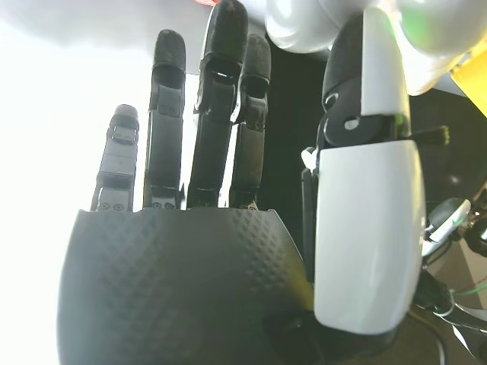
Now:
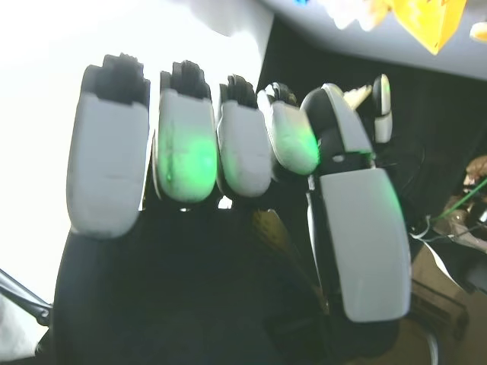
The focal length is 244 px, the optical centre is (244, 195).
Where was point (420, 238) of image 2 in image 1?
[444, 317]
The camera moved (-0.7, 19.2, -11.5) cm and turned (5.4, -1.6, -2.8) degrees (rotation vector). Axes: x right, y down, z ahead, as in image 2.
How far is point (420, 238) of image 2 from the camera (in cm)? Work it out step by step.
Match in image 1: (444, 317)
Lens distortion: too large to triangulate
Estimated depth ≈ 51.7 cm
